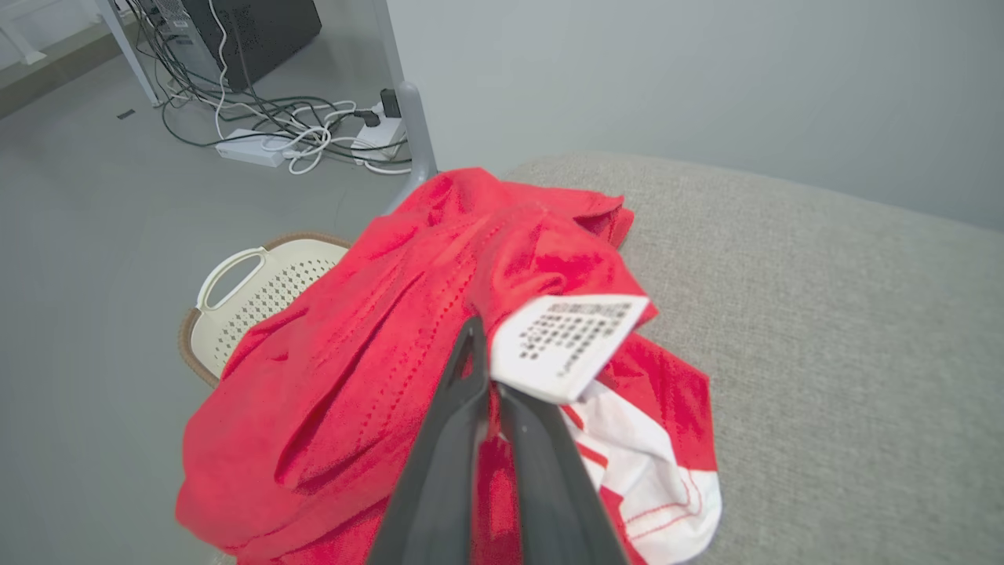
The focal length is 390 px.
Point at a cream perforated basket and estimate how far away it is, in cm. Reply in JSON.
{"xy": [301, 256], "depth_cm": 57.2}
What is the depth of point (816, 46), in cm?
38.0
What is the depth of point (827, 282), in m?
0.191
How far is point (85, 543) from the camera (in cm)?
45.9
